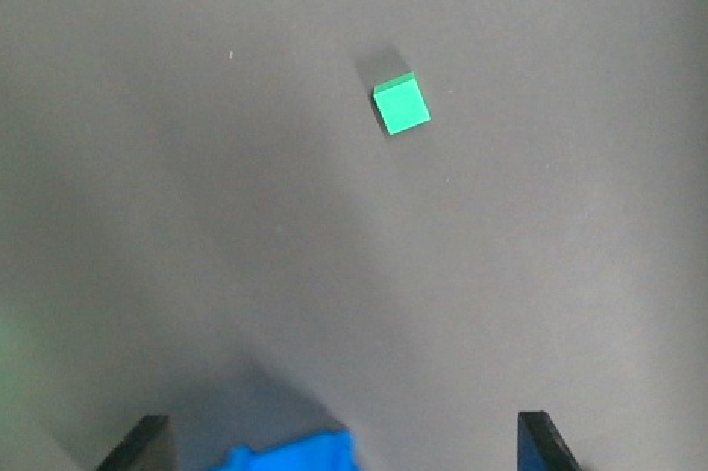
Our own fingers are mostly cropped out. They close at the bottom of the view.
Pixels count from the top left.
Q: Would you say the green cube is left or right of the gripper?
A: Right.
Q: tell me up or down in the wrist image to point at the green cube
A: Up.
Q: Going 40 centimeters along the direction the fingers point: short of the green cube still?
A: No.
